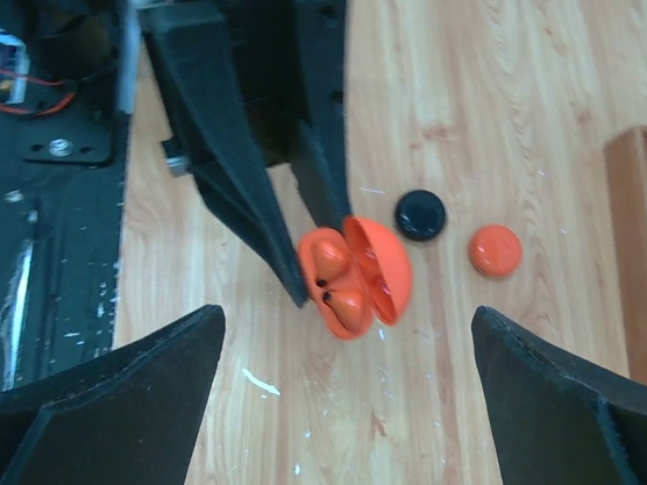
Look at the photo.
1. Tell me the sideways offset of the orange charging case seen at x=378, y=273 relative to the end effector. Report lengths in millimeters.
right by 11 mm
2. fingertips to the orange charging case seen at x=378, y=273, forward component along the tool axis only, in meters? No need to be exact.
0.03 m
